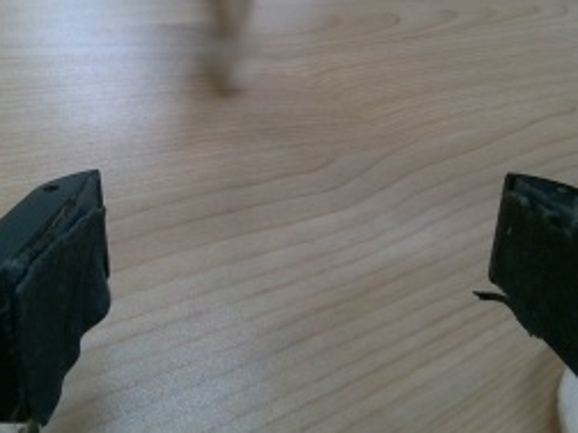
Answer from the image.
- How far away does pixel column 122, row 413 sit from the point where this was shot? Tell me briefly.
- Around 10.9 centimetres.
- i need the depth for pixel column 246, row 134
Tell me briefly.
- Depth: 18.1 centimetres.
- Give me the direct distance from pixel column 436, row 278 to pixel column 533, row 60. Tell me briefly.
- 19.4 centimetres or so.
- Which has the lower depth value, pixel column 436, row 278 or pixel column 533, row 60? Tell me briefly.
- I'd say pixel column 436, row 278.
